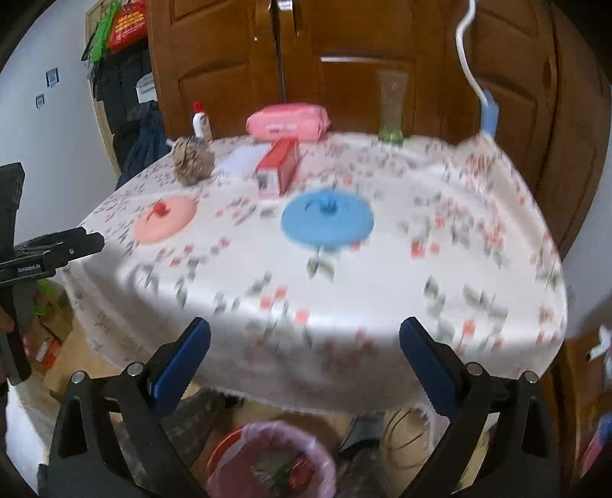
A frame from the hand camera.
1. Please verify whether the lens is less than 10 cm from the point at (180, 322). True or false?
false
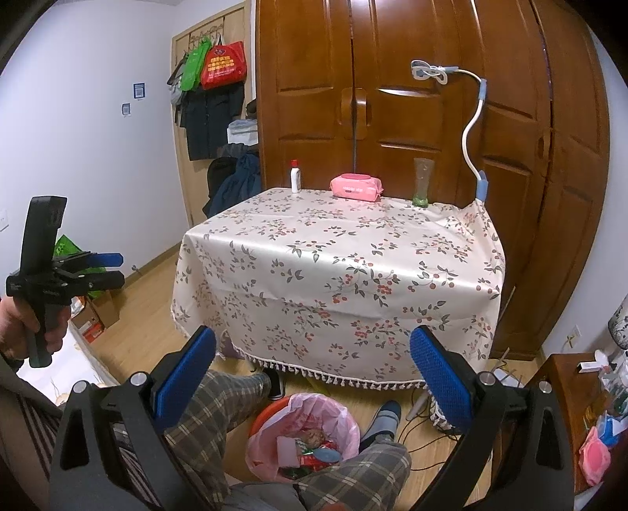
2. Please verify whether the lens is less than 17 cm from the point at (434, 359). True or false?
true
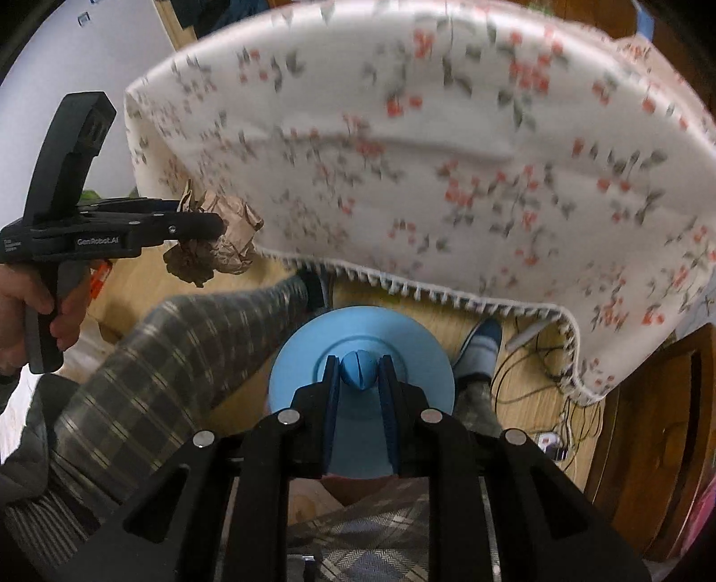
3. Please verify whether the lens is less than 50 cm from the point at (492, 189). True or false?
true
